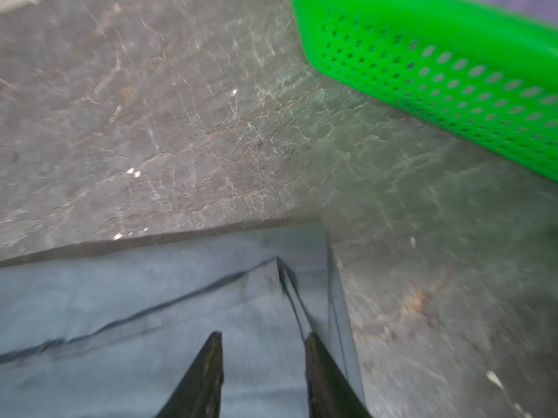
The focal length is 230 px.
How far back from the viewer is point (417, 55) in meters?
0.115

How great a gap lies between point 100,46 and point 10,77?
107 mm

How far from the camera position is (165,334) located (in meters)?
0.169

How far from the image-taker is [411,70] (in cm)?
12.8

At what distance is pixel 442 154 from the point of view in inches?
6.80

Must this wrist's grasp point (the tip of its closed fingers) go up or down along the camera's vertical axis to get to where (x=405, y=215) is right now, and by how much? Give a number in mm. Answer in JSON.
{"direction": "up", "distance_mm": 46}

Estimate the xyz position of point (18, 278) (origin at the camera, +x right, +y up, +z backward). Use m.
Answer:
(-0.226, -0.057, -0.189)

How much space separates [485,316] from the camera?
0.506 feet

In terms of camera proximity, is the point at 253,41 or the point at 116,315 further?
the point at 253,41

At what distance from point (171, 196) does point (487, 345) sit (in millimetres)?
237

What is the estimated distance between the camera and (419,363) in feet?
0.504

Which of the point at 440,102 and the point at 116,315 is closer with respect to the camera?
the point at 440,102

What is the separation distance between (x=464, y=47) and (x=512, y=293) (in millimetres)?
145

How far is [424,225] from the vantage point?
0.166 m

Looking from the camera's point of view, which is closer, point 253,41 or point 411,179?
point 411,179

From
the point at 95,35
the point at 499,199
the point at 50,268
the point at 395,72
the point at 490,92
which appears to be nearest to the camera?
the point at 490,92

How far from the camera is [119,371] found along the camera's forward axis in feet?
0.551

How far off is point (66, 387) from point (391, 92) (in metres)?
0.308

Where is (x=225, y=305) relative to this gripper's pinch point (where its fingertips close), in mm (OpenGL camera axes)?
(-33, -15, -75)

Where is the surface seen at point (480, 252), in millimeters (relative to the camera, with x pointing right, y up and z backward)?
(130, -26, -160)

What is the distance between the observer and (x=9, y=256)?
0.195 meters

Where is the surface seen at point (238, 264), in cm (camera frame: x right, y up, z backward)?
(-3.1, -3.9, -17.4)

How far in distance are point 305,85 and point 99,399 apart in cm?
27.5

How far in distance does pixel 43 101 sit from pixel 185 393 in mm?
300

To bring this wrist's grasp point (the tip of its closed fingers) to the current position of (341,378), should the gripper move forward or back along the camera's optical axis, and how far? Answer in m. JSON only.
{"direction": "back", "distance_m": 0.024}

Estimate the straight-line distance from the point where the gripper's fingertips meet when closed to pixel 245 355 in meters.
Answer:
0.084

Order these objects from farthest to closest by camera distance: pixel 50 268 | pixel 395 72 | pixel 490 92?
1. pixel 50 268
2. pixel 395 72
3. pixel 490 92
